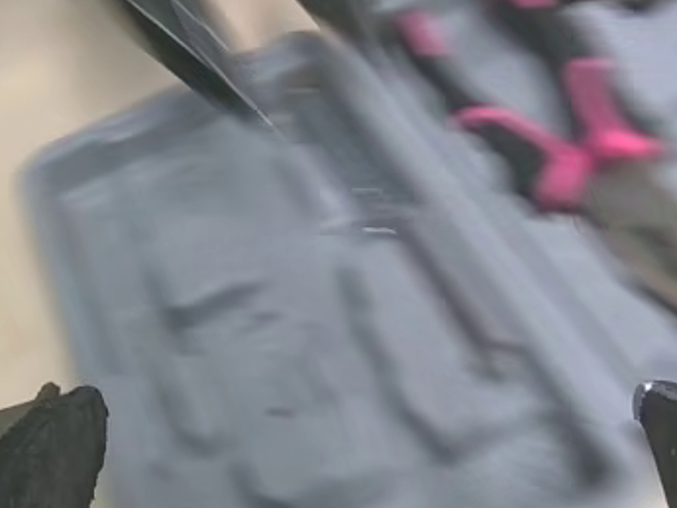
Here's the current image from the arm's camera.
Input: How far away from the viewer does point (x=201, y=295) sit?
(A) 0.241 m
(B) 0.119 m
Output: A
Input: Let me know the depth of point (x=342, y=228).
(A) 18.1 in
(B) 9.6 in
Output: B
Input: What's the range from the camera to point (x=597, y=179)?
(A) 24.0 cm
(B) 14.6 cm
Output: A
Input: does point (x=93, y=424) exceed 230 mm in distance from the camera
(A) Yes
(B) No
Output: B
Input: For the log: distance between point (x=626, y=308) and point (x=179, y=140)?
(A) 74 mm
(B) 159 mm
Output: B
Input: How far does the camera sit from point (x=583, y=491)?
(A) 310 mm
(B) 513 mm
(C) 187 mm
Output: C
